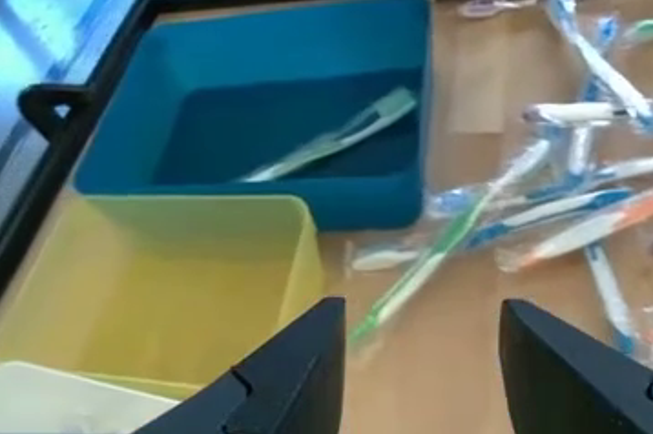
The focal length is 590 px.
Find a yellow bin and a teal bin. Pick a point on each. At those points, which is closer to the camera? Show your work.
Yellow bin: at (170, 279), depth ~ 43.6 cm
Teal bin: at (256, 110), depth ~ 52.5 cm
Comparison: 43.6 < 52.5
Closer: yellow bin
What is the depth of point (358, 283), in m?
0.400
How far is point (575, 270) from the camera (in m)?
0.371
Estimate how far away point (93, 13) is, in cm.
238.6
